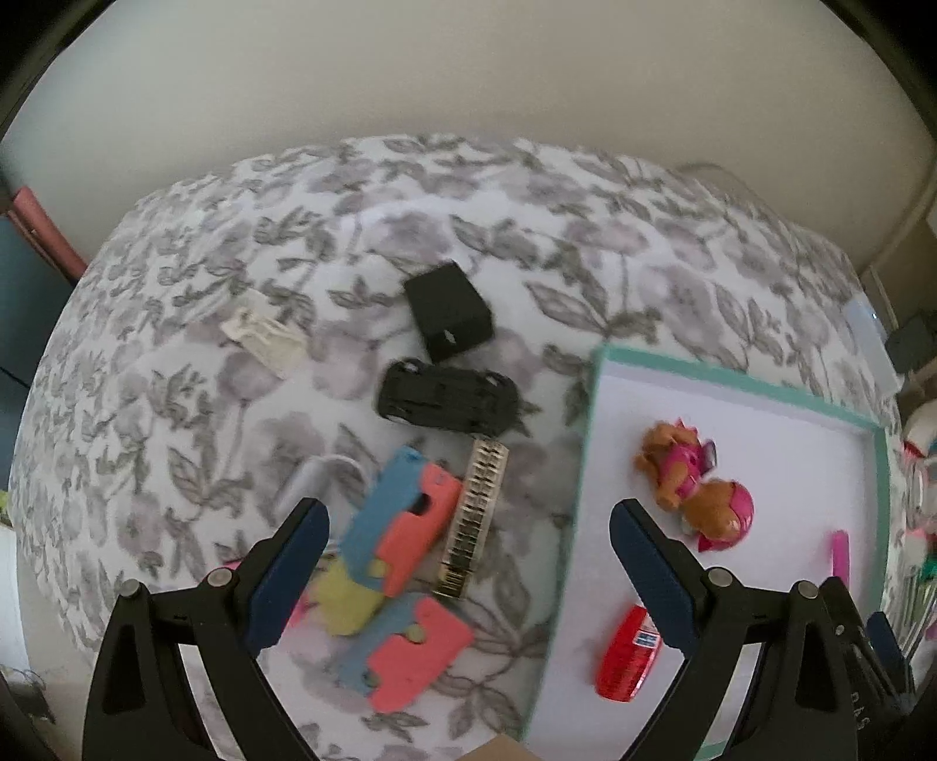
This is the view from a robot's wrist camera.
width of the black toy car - 31 mm
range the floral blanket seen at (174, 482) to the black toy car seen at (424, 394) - 196 mm
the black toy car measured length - 68 mm
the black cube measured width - 38 mm
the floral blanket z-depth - 187 mm
